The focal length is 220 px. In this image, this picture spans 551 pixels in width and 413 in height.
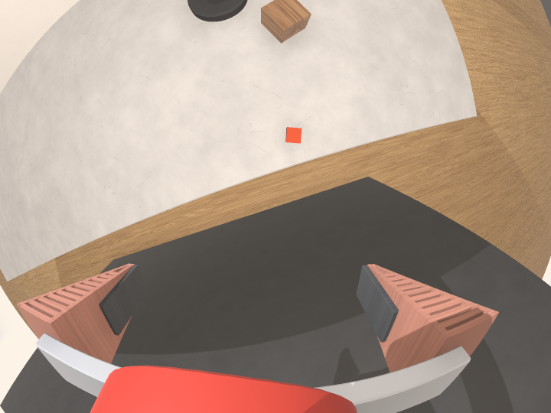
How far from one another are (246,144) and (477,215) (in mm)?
1856

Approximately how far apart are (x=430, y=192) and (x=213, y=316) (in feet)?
4.337

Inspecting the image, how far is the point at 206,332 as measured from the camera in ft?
1.463

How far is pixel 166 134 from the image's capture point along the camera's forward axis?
0.961 feet

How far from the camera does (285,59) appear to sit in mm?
269

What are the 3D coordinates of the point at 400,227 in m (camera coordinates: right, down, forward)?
(0.368, 0.062, 0.583)

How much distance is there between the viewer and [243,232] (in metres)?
0.930

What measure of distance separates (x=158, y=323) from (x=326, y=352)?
0.462 metres

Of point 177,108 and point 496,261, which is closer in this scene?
point 177,108

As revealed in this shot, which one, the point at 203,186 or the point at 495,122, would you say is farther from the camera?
the point at 495,122

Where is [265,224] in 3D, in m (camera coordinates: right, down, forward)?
(-0.044, 0.076, 0.941)

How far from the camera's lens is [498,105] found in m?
0.943

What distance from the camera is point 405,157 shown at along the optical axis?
1056mm

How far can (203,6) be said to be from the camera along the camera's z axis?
21.5 centimetres

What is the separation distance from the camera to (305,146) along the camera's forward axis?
0.312 metres

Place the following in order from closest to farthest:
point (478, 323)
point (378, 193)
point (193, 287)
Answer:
point (478, 323) < point (193, 287) < point (378, 193)

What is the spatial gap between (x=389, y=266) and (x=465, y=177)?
125.8cm
